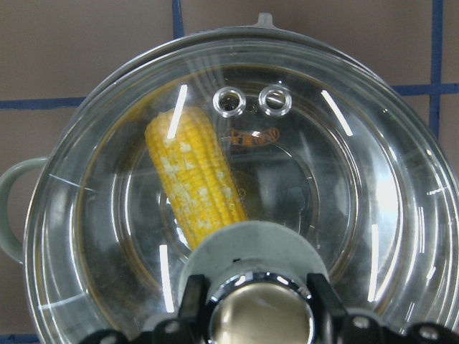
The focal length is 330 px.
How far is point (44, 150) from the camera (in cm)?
32.3
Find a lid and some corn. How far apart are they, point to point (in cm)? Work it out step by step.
Lid: at (271, 128), depth: about 25.6 cm
Corn: at (188, 160), depth: about 22.3 cm
Gap across the image: about 6.4 cm
Depth gap = 25.6 - 22.3 = 3.3 cm
Straight-line distance = sqrt(gap across the image^2 + depth gap^2) = sqrt(6.4^2 + 3.3^2) = 7.2 cm
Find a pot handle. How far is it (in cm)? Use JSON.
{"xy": [10, 244], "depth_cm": 20.5}
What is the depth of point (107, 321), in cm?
21.3
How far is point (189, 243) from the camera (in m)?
0.237
